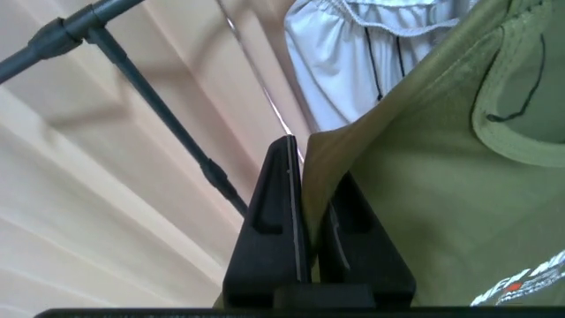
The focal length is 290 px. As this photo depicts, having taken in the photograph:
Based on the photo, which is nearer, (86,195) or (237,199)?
(237,199)

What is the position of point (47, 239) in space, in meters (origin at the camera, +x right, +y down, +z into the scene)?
(-0.586, 0.210, 0.733)

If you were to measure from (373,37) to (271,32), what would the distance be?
0.21 m

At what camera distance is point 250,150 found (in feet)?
2.57

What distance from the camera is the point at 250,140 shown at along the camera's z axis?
0.75 meters

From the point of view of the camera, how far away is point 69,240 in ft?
2.45

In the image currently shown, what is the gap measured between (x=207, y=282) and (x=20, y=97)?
86.8cm

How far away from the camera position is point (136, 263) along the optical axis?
893 millimetres

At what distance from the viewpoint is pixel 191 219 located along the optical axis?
83.2 centimetres

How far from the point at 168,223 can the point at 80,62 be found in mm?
441

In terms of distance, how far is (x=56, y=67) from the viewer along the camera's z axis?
518 mm

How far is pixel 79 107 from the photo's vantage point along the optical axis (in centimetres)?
56.2

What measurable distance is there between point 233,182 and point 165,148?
197 millimetres

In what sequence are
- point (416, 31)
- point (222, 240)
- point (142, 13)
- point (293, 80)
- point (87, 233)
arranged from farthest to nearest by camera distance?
point (222, 240), point (87, 233), point (293, 80), point (142, 13), point (416, 31)

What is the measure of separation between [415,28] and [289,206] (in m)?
0.41

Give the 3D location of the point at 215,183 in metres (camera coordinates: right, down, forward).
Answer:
(-0.113, 0.046, 0.534)

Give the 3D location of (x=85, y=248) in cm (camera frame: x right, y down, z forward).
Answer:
(-51.9, 24.6, 77.7)

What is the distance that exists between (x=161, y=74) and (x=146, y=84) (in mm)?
187

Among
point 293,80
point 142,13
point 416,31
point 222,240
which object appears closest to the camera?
point 416,31

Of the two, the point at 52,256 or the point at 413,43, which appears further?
the point at 52,256

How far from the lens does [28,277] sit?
2.693ft

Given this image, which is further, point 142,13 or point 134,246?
point 134,246

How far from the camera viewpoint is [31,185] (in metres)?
0.64
